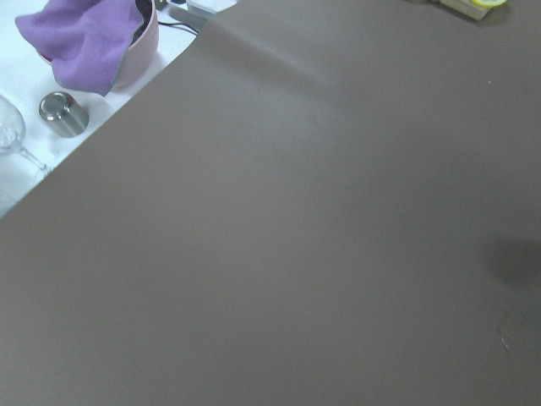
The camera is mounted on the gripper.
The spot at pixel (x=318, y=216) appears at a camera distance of 43.1 centimeters.
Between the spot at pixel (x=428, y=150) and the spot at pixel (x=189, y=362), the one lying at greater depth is the spot at pixel (x=428, y=150).
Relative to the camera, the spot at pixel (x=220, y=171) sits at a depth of 46.8 centimeters.
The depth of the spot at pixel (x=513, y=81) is 47.4 centimeters.
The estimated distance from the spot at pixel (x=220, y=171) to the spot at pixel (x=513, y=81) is 37.1 centimeters.
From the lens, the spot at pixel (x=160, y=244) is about 43.9 centimeters away.
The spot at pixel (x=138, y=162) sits 48.5 centimeters from the camera.
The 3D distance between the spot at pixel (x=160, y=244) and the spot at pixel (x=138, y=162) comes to 11.4 centimeters.
